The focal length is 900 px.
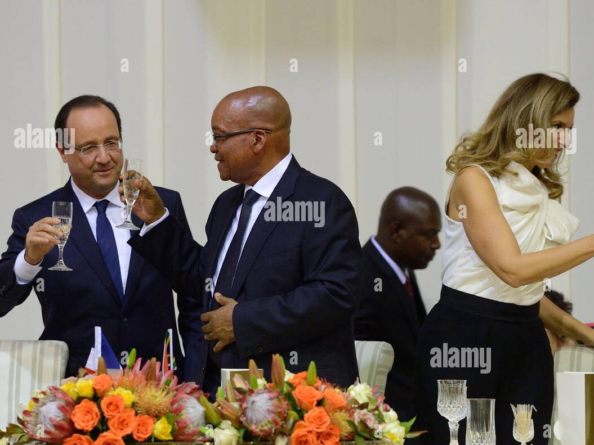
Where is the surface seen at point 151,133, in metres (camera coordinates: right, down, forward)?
(-0.81, -0.50, 5.02)

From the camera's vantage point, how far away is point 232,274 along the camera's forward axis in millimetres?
2827

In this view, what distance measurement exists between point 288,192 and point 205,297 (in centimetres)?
44

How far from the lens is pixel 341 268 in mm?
2727

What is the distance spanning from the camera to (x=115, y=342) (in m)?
3.28

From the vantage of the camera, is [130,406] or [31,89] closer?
[130,406]

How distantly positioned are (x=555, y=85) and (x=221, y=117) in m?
1.08

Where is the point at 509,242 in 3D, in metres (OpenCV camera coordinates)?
(0.63, 0.06, 2.67)

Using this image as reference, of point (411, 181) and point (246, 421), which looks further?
point (411, 181)

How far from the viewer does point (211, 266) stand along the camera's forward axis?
2903mm

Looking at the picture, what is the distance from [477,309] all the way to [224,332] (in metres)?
0.79

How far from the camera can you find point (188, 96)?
5066 mm

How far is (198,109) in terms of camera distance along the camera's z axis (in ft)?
16.6

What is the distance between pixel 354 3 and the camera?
5.16 metres

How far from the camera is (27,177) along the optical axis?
5.07m

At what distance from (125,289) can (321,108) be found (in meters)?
2.15

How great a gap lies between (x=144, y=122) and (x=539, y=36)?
7.39ft

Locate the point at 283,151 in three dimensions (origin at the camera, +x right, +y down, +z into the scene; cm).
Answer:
(-4, -23, 298)

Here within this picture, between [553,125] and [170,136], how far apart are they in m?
2.67

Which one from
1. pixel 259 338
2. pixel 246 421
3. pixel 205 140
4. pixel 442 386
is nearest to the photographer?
pixel 246 421

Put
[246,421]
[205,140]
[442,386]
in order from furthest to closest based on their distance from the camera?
[205,140] > [442,386] > [246,421]

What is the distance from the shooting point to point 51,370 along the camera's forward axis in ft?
10.5

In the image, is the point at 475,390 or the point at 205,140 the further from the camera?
the point at 205,140
